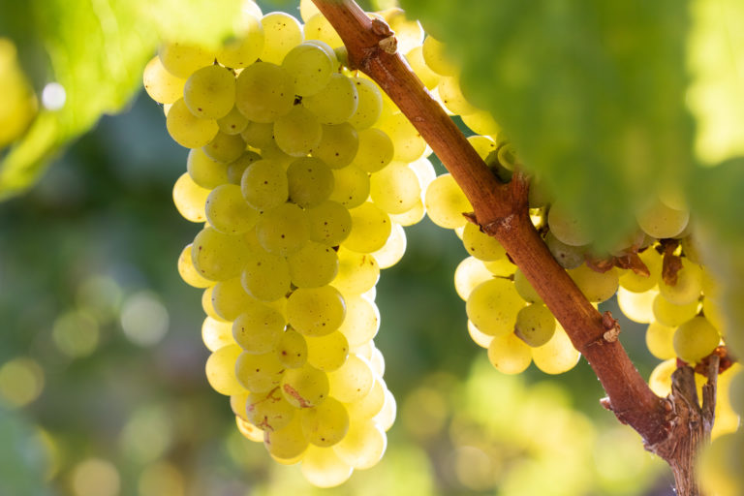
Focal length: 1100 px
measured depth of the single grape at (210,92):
29 cm
